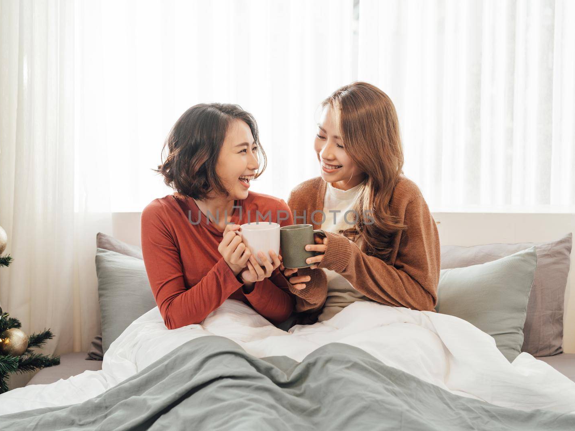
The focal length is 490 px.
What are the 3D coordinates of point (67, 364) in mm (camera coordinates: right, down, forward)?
(-820, 557, 1793)

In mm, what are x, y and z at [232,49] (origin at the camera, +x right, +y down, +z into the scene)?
(-237, -718, 2100)

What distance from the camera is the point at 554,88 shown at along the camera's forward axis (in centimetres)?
209

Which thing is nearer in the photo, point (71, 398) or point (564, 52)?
point (71, 398)

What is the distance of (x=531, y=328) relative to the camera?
5.99ft

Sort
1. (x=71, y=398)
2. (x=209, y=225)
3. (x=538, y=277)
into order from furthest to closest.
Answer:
(x=538, y=277), (x=209, y=225), (x=71, y=398)

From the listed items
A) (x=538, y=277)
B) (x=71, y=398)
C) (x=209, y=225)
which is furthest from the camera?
(x=538, y=277)

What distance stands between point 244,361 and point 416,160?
1371 mm

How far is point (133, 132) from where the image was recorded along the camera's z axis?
2.10 meters

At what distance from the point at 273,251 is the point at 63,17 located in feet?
4.64

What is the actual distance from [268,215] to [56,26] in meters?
1.22

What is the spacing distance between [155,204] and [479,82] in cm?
148

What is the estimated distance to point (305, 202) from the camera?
169 centimetres

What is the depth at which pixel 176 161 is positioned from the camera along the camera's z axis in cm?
146

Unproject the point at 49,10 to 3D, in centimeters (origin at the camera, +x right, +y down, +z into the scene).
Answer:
(-95, -82, 192)

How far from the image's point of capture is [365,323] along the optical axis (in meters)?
1.38

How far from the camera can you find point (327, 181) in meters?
1.55

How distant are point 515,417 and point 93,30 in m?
2.00

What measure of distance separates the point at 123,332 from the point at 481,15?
192cm

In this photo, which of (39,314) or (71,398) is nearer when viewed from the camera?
(71,398)

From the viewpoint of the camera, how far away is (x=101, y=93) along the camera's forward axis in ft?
6.61

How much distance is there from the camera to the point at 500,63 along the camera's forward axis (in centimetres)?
210
